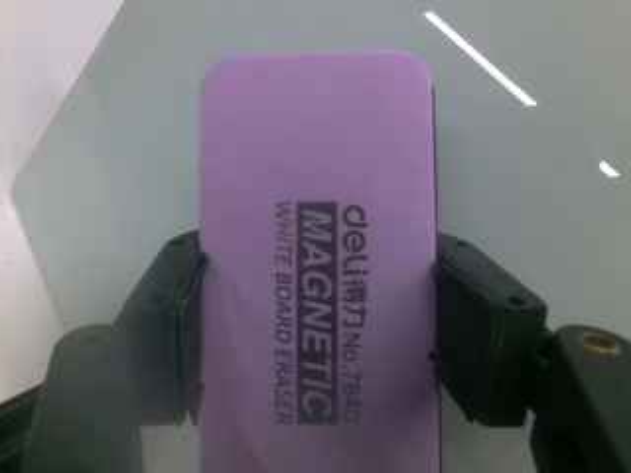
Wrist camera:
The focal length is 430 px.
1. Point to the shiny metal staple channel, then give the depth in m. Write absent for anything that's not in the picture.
absent
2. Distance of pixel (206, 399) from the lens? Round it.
0.09 metres
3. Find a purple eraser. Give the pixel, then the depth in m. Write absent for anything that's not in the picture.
(316, 225), 0.09 metres
